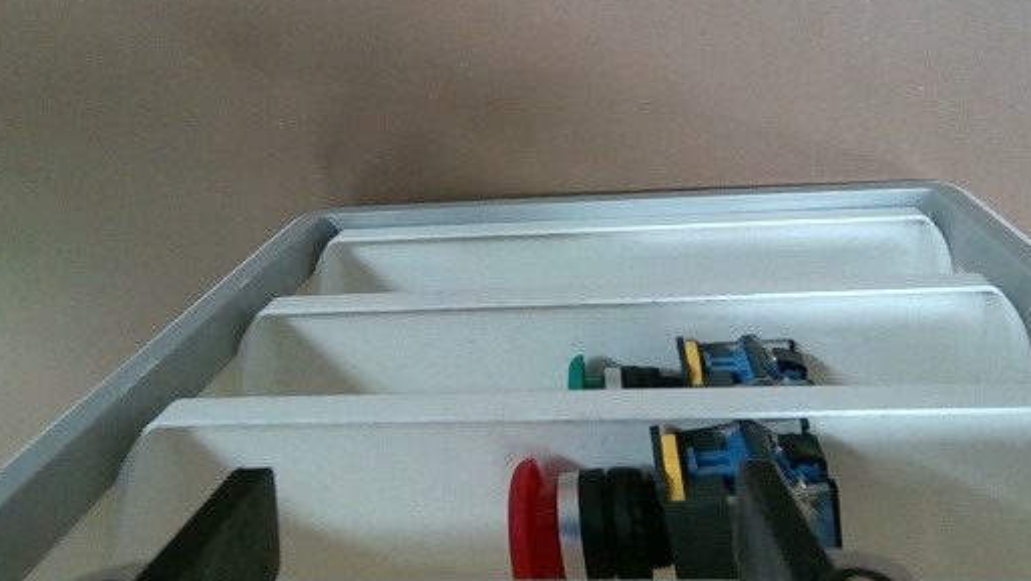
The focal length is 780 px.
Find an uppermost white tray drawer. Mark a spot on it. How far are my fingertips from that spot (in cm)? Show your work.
Where the fingertips would meet: pixel (510, 482), depth ≈ 16.4 cm
Uppermost white tray drawer: pixel (837, 240), depth ≈ 31.2 cm
Ahead = object depth - fingertip depth = 31.2 - 16.4 = 14.8 cm
Right of the fingertips ≈ 12.2 cm
Down from the fingertips ≈ -4.1 cm
Straight-line distance = √(ahead² + right² + down²) = √(14.8² + 12.2² + (-4.1)²) = 19.6 cm
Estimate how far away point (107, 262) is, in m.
0.390
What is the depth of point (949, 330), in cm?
24.7
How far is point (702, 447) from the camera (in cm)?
18.5
